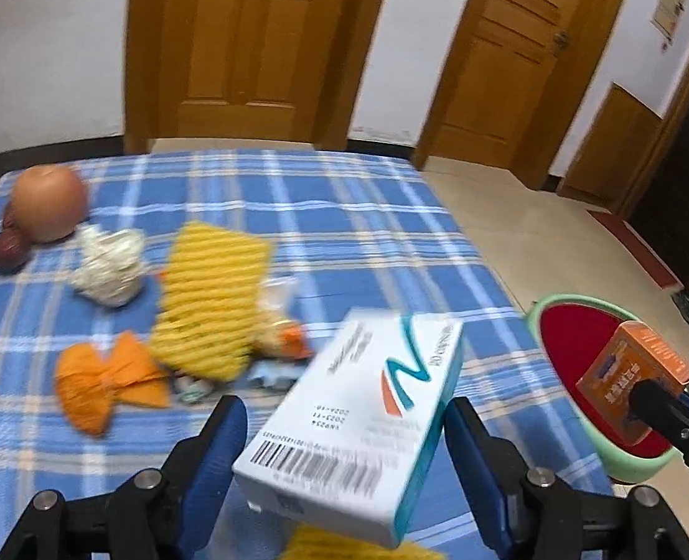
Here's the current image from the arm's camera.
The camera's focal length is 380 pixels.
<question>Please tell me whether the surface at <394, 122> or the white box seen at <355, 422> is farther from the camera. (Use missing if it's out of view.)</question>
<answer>Measured from the camera, the farther of the surface at <394, 122> and the white box seen at <355, 422> is the surface at <394, 122>.</answer>
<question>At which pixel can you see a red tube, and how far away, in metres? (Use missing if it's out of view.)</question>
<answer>missing</answer>
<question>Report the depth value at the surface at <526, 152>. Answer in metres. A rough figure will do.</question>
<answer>The camera sees the surface at <526, 152> at a depth of 2.1m.</answer>
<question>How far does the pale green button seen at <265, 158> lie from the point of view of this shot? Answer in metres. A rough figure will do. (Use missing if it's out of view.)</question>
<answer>missing</answer>
